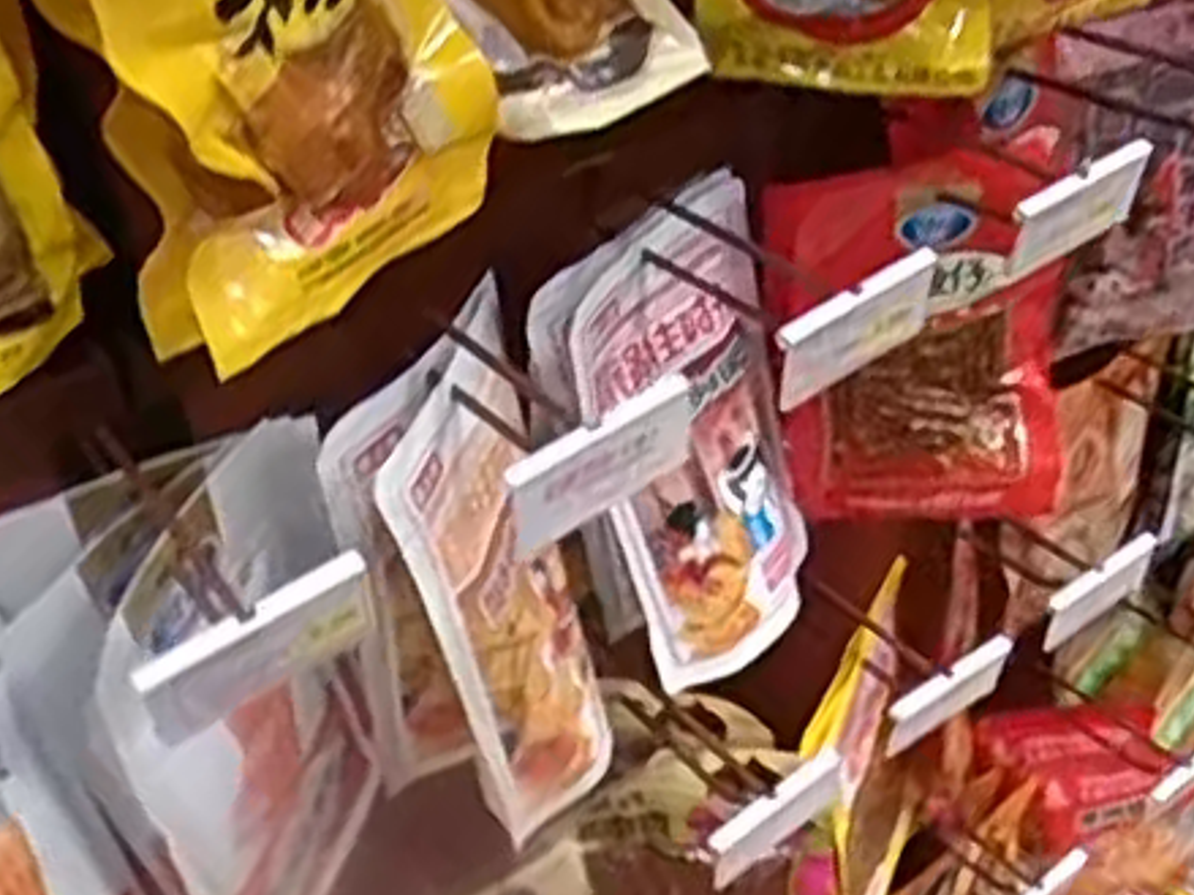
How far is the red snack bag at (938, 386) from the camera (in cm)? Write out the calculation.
Opposite edges: (929, 157), (929, 519)
Real size ≈ 19.5 cm
Apparent size = 519 - 157 = 362 px
Focal length ≈ 1530 px
Depth = focal length × real size / apparent size = 1530 × 19.5 / 362 = 82.4 cm
